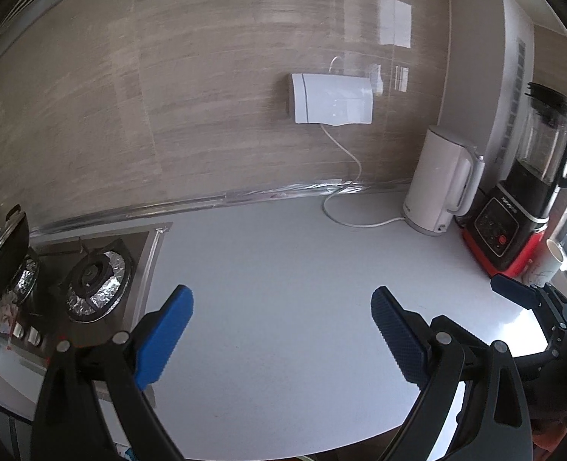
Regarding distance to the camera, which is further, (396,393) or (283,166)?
(283,166)

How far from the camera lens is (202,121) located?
47.1cm

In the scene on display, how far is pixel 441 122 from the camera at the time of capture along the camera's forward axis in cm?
53.2

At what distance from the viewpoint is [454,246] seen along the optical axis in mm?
486

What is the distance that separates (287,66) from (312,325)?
0.520 m

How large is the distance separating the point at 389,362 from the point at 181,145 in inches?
24.44

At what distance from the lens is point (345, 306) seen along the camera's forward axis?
0.390 m

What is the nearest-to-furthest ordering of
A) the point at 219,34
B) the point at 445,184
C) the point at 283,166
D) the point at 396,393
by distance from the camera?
1. the point at 396,393
2. the point at 219,34
3. the point at 445,184
4. the point at 283,166

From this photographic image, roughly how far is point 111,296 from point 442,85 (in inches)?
39.19

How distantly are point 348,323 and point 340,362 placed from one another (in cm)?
7.4

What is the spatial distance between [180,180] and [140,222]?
0.170 meters

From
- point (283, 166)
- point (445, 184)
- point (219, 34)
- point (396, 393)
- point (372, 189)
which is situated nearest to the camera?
point (396, 393)

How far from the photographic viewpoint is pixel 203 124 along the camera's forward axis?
476 mm

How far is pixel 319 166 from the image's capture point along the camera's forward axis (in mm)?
602

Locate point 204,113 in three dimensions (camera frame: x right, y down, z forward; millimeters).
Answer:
(-179, -264, 459)

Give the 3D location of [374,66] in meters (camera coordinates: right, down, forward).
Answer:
(0.221, -0.395, 0.430)

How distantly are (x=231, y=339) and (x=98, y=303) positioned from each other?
296 mm

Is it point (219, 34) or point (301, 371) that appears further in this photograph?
point (219, 34)

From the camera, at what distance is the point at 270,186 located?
0.619 meters

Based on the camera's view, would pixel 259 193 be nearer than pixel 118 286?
No

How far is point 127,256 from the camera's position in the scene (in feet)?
1.490

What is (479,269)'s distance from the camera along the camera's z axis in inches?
16.69

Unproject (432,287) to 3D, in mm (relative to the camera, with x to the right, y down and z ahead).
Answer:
(310, 120, 402)
